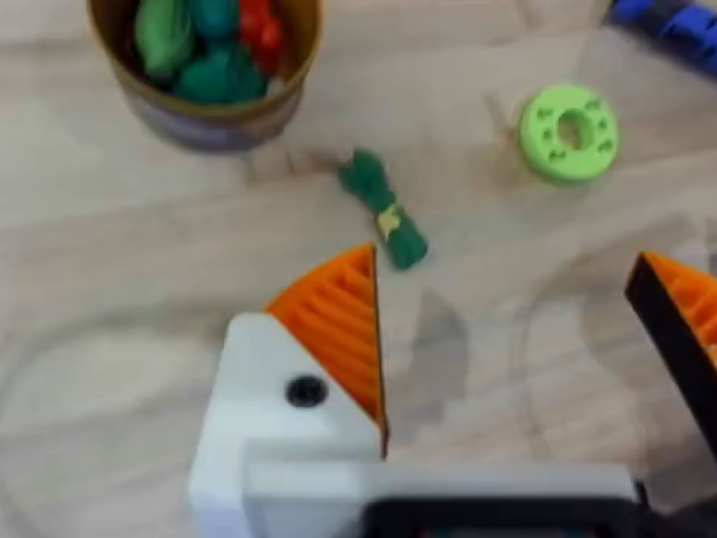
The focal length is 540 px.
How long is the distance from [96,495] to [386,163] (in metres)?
0.332

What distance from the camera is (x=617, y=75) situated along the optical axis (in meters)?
0.564

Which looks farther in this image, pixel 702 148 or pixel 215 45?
pixel 702 148

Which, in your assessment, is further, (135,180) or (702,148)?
(702,148)

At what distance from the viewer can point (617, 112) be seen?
550 millimetres

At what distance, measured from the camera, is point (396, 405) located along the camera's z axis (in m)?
0.426

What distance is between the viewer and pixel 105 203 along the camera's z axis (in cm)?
41.4

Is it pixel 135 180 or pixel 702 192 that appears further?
pixel 702 192

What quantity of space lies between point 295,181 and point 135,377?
0.634 ft

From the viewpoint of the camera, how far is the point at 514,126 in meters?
0.517

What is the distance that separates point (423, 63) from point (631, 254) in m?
0.267

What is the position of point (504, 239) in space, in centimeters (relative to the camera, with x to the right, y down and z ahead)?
(13.1, -2.6, 48.3)

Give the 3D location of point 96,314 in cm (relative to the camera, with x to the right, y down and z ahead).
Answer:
(-18.6, 3.2, 39.2)

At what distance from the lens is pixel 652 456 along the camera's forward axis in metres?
0.465

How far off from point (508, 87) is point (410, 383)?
0.303m

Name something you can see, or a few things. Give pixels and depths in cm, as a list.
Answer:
- bucket (208, 67): 36.8 cm
- vegetable (383, 211): 43.9 cm

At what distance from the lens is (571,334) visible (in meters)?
0.475

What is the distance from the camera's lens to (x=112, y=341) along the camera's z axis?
0.390 metres
